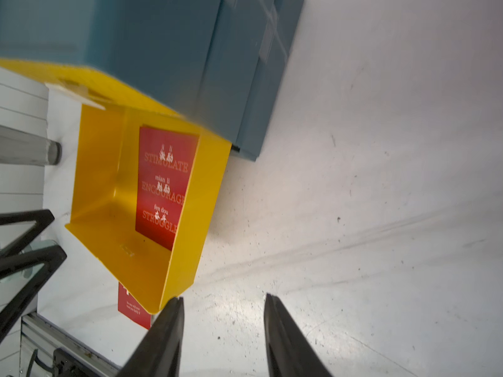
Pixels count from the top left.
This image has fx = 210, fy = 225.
Input: Say whether the pulled-out yellow plastic drawer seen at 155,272 is left of the gripper. (yes/no)
Output: yes
Input: is it lined up with the red postcard seen at 168,148 within 41 mm or not
(yes/no)
Output: no
Input: At what distance from the camera does the red postcard seen at 168,148 appear? Tell me briefly.
Output: It's 268 mm away.
Input: Distance from the jaw tips to the pulled-out yellow plastic drawer along the approach axis? Tell me briefly.
Output: The pulled-out yellow plastic drawer is 119 mm ahead.
